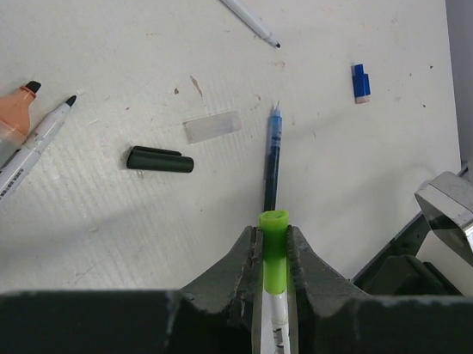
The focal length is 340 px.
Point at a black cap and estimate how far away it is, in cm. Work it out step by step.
Location: (142, 157)
Edge pixels: (128, 157), (193, 162)
Span in the image = sqrt((193 - 128)^2 + (162 - 157)^2) = 65 px
Actual span ≈ 4.1 cm
Depth = focal length * actual span / span in the image = 340 * 4.1 / 65 = 21.4 cm
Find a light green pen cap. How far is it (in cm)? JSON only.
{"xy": [272, 222], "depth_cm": 13.8}
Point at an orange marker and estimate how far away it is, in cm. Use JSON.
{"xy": [14, 106], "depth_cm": 15.5}
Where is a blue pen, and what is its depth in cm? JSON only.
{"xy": [276, 121], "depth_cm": 27.8}
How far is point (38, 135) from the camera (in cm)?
16.5
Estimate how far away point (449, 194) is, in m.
0.176
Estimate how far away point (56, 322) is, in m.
0.032
